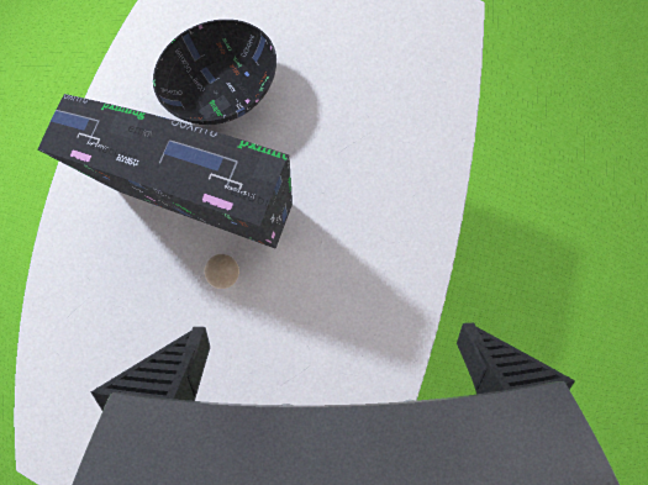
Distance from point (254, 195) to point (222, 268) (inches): 5.8
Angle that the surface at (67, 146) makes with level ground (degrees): 0
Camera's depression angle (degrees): 83
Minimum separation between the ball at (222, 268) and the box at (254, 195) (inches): 1.0
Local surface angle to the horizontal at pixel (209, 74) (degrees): 1
